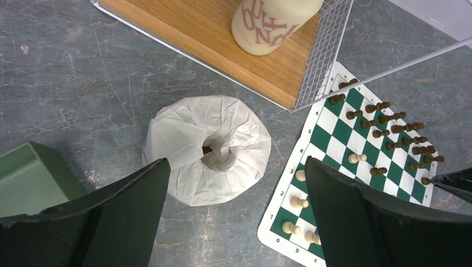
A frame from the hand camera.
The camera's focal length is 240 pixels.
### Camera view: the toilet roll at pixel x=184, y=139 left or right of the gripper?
Left

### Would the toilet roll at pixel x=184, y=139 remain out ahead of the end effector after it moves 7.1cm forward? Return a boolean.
False

